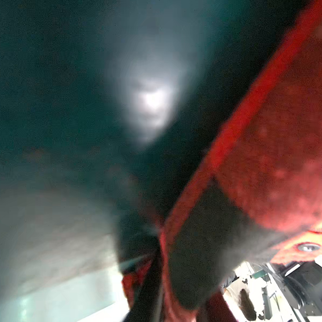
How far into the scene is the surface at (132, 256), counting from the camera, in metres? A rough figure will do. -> Looks like 0.10 metres.
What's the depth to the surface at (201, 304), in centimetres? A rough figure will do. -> It's about 6 centimetres away.
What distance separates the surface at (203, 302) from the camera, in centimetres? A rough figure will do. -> 6 centimetres from the camera.
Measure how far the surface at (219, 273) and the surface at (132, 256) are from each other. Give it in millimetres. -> Around 54 millimetres.
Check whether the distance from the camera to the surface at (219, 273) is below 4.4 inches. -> Yes
